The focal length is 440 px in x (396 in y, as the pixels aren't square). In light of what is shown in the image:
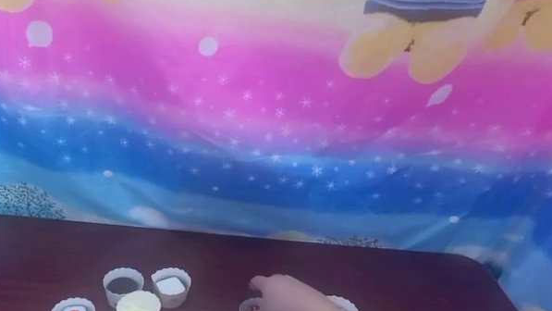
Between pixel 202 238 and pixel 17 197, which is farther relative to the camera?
pixel 202 238

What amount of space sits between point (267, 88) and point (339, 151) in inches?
6.86

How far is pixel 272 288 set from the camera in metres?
0.546

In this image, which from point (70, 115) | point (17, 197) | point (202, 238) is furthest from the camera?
point (202, 238)

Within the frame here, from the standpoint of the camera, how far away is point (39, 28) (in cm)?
58.8

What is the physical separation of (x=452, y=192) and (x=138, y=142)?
55.1 centimetres

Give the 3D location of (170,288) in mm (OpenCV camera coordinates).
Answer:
(-157, 224, 627)

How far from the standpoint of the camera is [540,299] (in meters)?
0.792

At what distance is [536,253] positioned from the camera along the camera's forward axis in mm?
812

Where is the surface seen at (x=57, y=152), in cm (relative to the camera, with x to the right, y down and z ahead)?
(-35.6, -0.9, 67.0)

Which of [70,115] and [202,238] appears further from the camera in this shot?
[202,238]

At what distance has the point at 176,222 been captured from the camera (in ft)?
2.619

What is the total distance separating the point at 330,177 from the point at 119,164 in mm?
360

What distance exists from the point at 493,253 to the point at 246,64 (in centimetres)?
65.4

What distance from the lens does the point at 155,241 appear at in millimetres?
826

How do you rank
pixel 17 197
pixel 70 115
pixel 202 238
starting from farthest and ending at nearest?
pixel 202 238
pixel 17 197
pixel 70 115

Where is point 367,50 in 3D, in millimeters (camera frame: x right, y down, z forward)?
(117, -152, 645)

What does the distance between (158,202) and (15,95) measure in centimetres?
29.9

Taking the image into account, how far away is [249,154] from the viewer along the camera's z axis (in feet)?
2.255

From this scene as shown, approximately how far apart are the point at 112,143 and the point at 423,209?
0.567 metres

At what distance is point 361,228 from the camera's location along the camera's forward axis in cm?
83.9

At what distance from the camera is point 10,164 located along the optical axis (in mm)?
692

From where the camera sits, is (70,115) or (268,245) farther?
(268,245)
